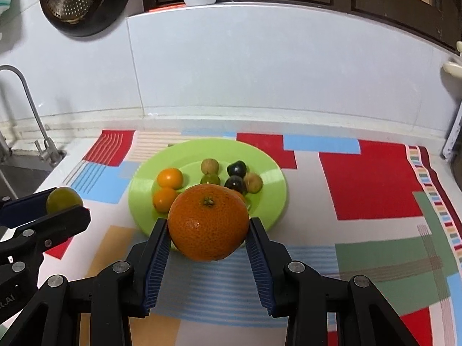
Tell me how far into the scene the lime-green plate at x=267, y=204 sits, measured from the camera. Measure in meters. Digits only.
0.284

The larger orange at x=207, y=217 — how wide is it in reality (meters)? Digits only.
0.039

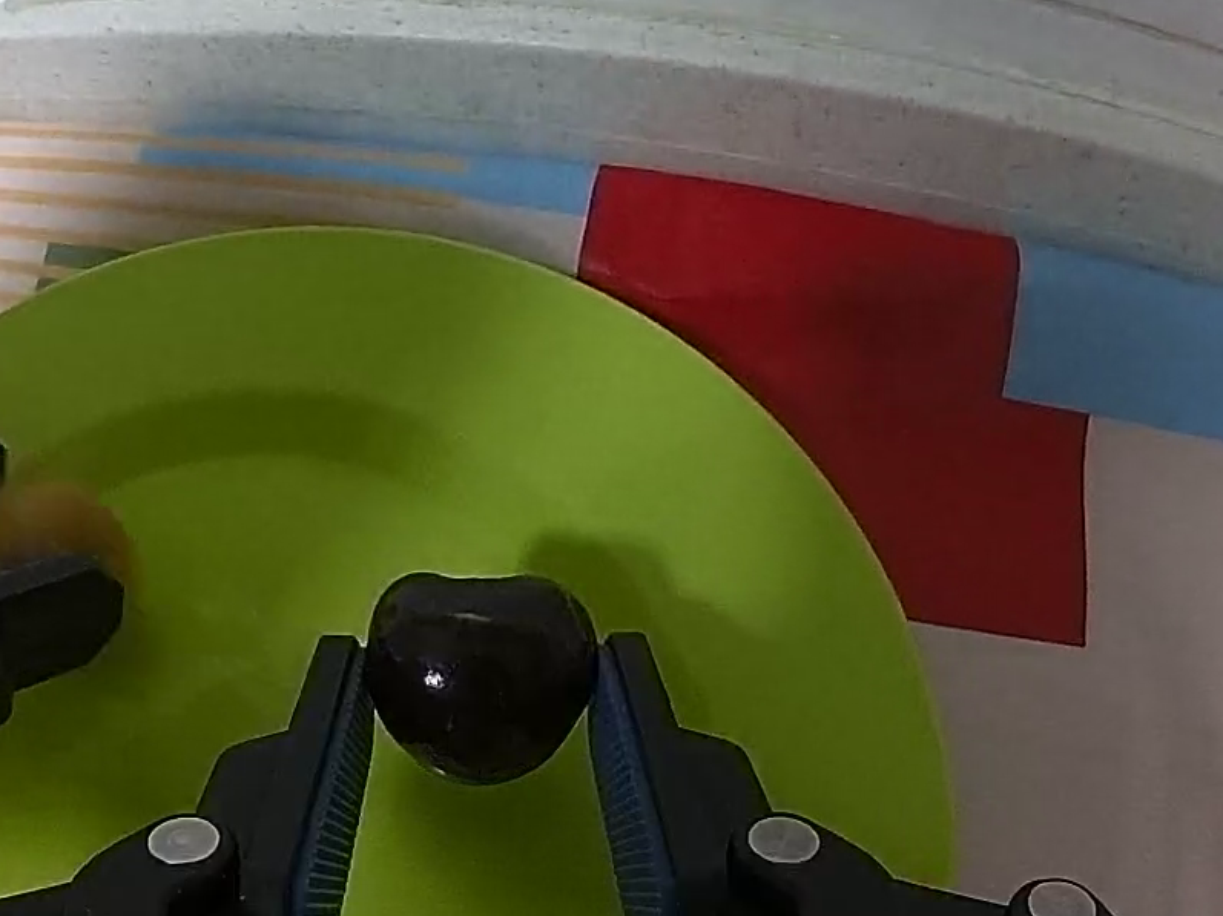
Tell me how far into the scene the dark purple fruit at x=479, y=671 sits, measured from the camera. Measure in meters. Digits only.
0.107

The dark purple fruit at x=479, y=671 — how wide is it in reality (meters)? Digits only.
0.028

